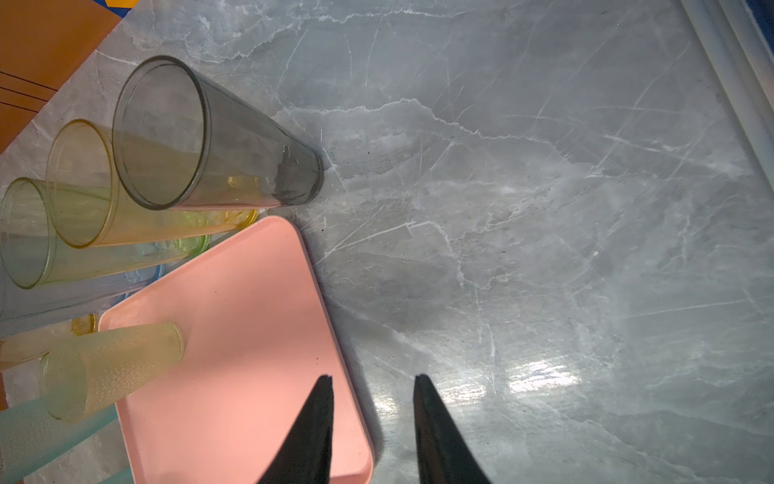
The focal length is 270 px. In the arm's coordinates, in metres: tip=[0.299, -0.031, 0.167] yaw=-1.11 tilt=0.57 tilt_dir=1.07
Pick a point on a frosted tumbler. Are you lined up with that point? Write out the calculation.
Frosted tumbler: at (202, 153)
Spot straight below the gripper: (440, 297)
Gap right in the image ≈ -0.108 m
Gap up in the image ≈ 0.090 m
Image right, in the arm's axes = (cos(yaw), sin(yaw)) = (cos(-1.11), sin(-1.11)) = (0.445, -0.896)
Image up, in the arm's axes = (-sin(yaw), cos(yaw)) = (0.896, 0.445)
Move = gap right × image right + gap up × image up = -0.108 × (0.445, -0.896) + 0.090 × (0.896, 0.445) = (0.033, 0.137) m
New position = tip + move = (0.299, -0.031) + (0.033, 0.137) = (0.332, 0.106) m
Length of the move = √(0.033² + 0.137²) = 0.141 m
Lined up (within 0.02 m)? 0.141 ≥ 0.02, so no
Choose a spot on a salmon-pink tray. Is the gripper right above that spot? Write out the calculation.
Salmon-pink tray: at (208, 420)
Spot straight below the gripper: (440, 297)
Gap right in the image ≈ -0.286 m
Gap up in the image ≈ -0.169 m
Image right, in the arm's axes = (cos(yaw), sin(yaw)) = (cos(-1.11), sin(-1.11)) = (0.445, -0.896)
Image up, in the arm's axes = (-sin(yaw), cos(yaw)) = (0.896, 0.445)
Move = gap right × image right + gap up × image up = -0.286 × (0.445, -0.896) + (-0.169) × (0.896, 0.445) = (-0.279, 0.181) m
New position = tip + move = (0.299, -0.031) + (-0.279, 0.181) = (0.020, 0.150) m
Length of the move = √((-0.279)² + 0.181²) = 0.333 m
Lined up (within 0.02 m)? 0.333 ≥ 0.02, so no
